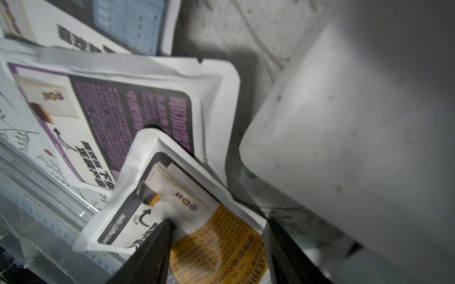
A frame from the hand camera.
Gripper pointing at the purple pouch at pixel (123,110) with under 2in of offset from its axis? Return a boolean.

false

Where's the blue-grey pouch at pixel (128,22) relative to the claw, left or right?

left

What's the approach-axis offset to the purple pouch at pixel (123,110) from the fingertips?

0.9cm

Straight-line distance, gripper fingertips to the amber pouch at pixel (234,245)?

1.1cm

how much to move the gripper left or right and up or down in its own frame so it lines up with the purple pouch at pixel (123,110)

left 4.6cm / up 6.6cm

